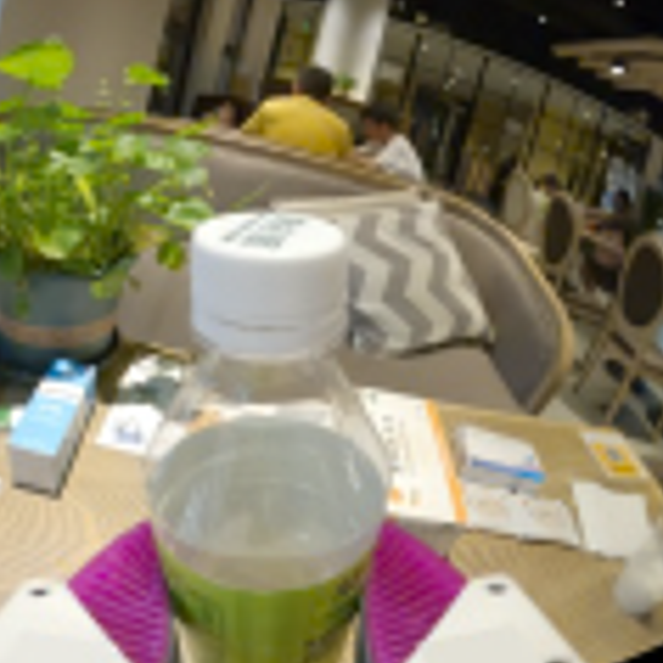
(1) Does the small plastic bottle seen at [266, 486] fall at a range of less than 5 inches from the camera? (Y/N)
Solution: Y
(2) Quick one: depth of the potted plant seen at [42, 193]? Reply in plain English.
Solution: The depth is 12.2 inches.
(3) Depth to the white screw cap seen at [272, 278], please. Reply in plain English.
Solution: Estimated at 3.2 inches.
